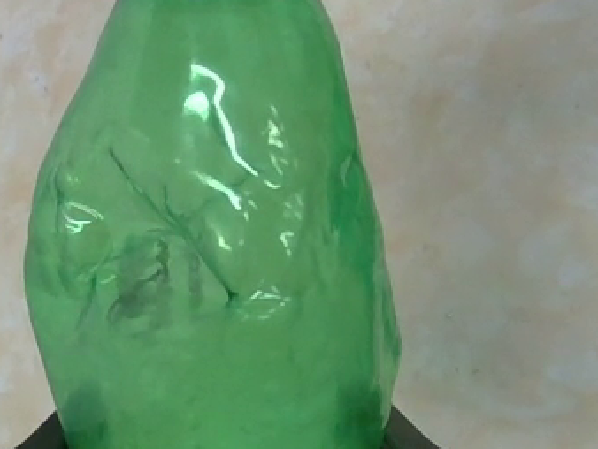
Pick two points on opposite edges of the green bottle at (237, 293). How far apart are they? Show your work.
Real size ≈ 4.9 cm
Edge pixels: (34, 323), (386, 272)
Apparent size = √((386 − 34)² + (323 − 272)²) = 356 px
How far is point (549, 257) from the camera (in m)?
0.263
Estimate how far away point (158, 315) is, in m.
0.095
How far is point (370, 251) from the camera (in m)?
0.101
